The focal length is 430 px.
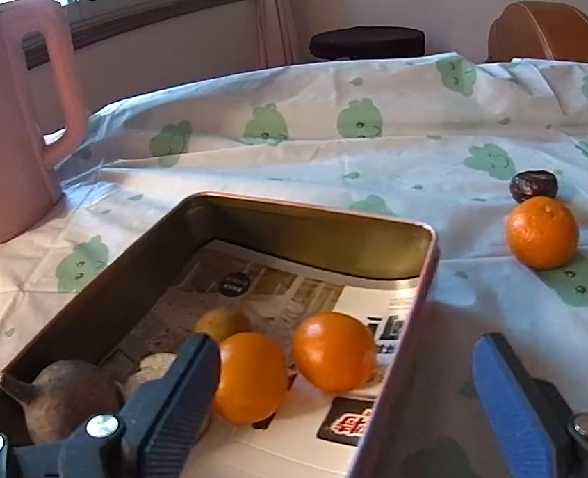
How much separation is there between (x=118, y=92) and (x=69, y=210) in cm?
117.8

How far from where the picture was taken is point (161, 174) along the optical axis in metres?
0.378

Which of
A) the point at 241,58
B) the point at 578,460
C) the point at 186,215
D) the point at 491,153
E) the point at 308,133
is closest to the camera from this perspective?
the point at 578,460

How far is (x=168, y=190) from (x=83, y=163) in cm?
14.8

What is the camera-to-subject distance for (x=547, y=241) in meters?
0.208

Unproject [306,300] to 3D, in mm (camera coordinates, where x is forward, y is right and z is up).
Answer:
(230, 6, -34)

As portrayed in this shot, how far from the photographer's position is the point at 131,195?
36.5 cm

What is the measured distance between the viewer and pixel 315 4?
2.301 metres

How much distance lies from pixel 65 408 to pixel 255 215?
0.149 m

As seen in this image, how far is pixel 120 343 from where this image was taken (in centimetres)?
21.8

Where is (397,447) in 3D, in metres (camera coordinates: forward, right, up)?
(0.150, 0.039, -0.083)

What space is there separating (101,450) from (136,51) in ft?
5.311

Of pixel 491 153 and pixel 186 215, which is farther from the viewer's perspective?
pixel 491 153

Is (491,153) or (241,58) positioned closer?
(491,153)

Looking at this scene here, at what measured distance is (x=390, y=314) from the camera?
209mm

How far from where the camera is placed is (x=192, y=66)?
1.731m

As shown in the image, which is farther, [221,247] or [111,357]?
[221,247]

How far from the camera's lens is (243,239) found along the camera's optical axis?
264 millimetres

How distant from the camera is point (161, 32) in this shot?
4.939 ft

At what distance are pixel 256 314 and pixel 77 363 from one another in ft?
0.329

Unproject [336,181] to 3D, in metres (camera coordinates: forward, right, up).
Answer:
(0.337, 0.034, 0.046)

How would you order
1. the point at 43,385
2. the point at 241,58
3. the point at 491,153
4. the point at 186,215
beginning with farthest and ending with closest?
the point at 241,58 → the point at 491,153 → the point at 186,215 → the point at 43,385

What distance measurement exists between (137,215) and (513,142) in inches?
13.65
